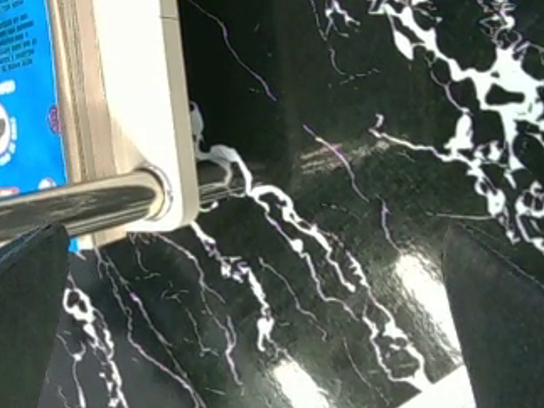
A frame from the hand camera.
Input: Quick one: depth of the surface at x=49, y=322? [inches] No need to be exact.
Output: Approximately 6 inches
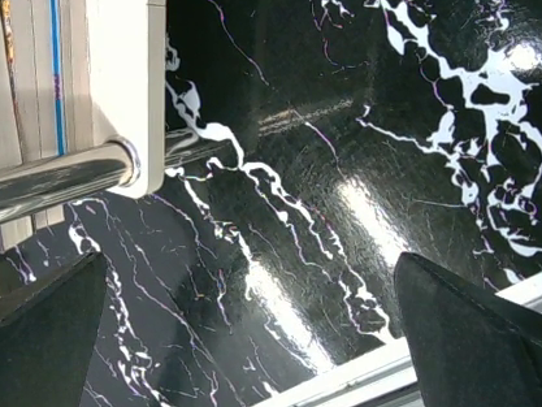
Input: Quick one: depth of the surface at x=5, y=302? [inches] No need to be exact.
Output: Approximately 4 inches
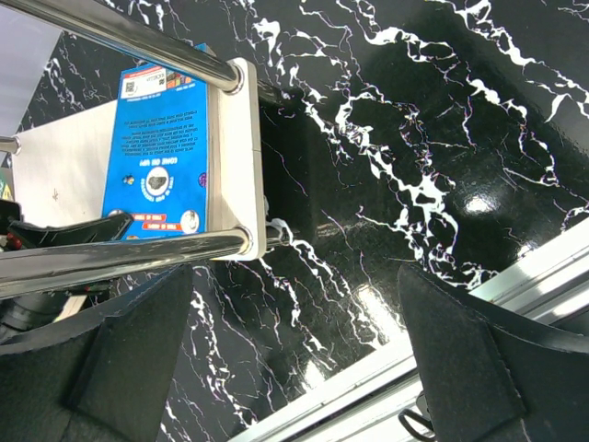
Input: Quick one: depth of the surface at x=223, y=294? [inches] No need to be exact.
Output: Approximately 18 inches
